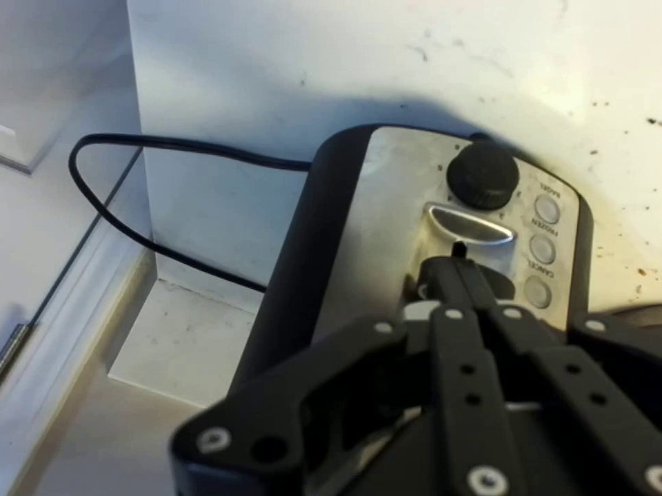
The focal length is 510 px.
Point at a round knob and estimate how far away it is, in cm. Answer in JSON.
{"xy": [483, 169], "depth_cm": 20.0}
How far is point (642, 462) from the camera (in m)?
0.072
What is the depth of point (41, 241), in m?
0.537
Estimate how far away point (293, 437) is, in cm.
8.9
